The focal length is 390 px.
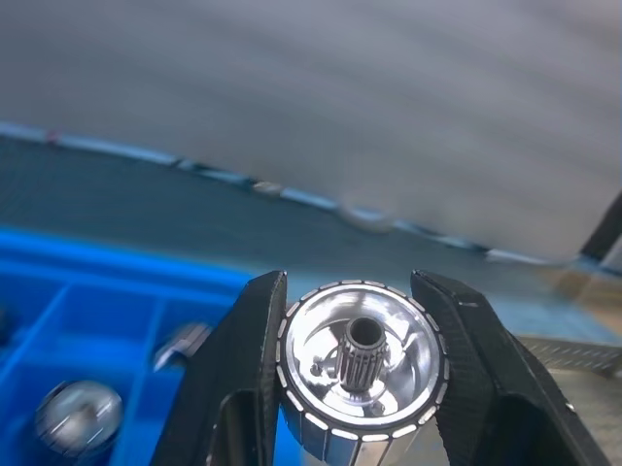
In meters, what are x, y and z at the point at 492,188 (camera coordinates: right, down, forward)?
(0.311, -0.085, 0.643)

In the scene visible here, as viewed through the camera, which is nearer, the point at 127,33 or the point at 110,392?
the point at 110,392

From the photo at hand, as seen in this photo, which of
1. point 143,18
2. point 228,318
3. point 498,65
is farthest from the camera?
point 498,65

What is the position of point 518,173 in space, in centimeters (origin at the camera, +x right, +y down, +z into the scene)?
(35.3, -11.0, 63.7)

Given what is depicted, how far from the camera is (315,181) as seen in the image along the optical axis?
1.934 feet

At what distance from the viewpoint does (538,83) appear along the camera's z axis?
56.9 centimetres

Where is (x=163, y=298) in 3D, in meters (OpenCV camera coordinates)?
(-0.085, 0.035, 0.221)

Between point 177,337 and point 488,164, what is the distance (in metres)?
0.578

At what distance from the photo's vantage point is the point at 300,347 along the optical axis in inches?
3.23

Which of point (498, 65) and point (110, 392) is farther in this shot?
point (498, 65)

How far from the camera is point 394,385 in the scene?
0.079m

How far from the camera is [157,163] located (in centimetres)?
54.2

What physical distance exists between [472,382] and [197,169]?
545mm

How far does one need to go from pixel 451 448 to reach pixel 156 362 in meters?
0.162

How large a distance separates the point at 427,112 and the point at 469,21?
0.128 metres

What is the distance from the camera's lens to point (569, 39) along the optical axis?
1.783ft

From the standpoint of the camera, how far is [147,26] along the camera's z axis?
0.444 m

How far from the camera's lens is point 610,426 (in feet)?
0.940

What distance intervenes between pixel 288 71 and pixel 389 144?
0.184m

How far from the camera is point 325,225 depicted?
1.724 feet

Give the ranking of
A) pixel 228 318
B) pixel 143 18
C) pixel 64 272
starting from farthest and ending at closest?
pixel 143 18
pixel 64 272
pixel 228 318

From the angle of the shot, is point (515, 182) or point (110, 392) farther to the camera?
point (515, 182)

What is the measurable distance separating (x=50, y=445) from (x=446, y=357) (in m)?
0.152
